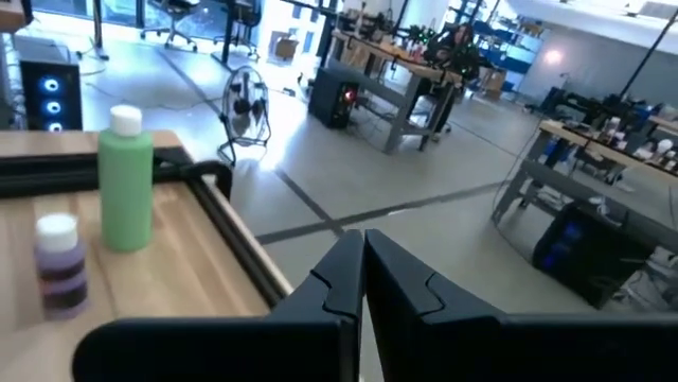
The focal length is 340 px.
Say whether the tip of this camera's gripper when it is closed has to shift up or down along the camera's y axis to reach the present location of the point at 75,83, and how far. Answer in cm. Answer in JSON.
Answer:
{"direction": "up", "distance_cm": 56.3}

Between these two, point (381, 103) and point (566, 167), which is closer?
point (566, 167)

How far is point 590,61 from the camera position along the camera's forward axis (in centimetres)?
400.6

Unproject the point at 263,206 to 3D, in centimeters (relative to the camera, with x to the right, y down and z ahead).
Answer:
(-43.4, 10.9, 203.0)

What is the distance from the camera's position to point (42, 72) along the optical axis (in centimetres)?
167.2

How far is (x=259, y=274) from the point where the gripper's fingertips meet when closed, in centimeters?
32.9

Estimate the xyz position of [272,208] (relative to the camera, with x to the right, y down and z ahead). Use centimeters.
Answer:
(-38.1, 12.3, 204.7)

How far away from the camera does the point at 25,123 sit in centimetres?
170.5

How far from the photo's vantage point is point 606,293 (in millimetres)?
2043

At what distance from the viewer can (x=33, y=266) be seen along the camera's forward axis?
34.5 cm

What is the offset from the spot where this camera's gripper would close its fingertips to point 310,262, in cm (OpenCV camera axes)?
(-14.2, 35.8, 163.2)

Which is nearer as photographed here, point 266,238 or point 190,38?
point 266,238

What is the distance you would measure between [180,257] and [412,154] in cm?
327.9

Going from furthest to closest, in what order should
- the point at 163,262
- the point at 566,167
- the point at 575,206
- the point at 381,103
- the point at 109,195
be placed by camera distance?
the point at 381,103, the point at 566,167, the point at 575,206, the point at 163,262, the point at 109,195

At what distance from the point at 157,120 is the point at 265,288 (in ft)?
8.304

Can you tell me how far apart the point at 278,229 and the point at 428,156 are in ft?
7.202

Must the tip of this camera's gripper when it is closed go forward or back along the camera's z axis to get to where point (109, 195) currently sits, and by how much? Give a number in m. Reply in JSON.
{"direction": "forward", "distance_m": 0.252}

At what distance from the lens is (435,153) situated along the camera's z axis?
3.748 metres

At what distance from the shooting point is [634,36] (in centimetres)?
363.5

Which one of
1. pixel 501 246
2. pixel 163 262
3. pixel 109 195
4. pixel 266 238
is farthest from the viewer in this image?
pixel 501 246

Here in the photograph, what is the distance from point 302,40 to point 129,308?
206.39 inches

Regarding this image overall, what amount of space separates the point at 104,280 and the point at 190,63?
4124 millimetres

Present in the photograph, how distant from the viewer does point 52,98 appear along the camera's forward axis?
174.1cm

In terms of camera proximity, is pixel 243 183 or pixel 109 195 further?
pixel 243 183

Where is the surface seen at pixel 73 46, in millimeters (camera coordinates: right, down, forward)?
(-2536, -1360, 3279)

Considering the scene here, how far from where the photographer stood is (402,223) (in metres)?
2.323

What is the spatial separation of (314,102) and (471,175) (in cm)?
176.8
